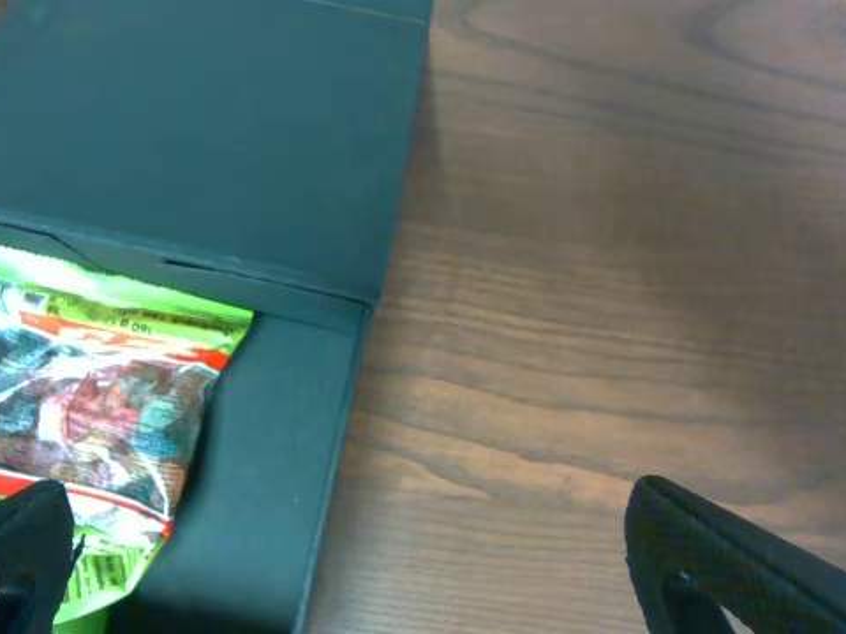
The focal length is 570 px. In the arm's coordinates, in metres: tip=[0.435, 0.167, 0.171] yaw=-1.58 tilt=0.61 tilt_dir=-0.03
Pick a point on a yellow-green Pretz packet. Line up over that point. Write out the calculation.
Yellow-green Pretz packet: at (69, 360)
Where the gripper would land: (337, 457)
Error right in the image: about -0.117 m
Error up in the image: about 0.043 m
Image right, in the arm's axes = (cos(yaw), sin(yaw)) = (cos(-1.58), sin(-1.58)) = (-0.009, -1.000)
Image up, in the arm's axes = (-sin(yaw), cos(yaw)) = (1.000, -0.009)
Move = error right * image right + error up * image up = -0.117 * (-0.009, -1.000) + 0.043 * (1.000, -0.009) = (0.044, 0.117) m
New position = tip + move = (0.435, 0.167) + (0.044, 0.117) = (0.479, 0.284) m
Distance to move = sqrt(0.044^2 + 0.117^2) = 0.125 m
Lined up before moving (within 0.02 m)? 0.125 >= 0.02, so no
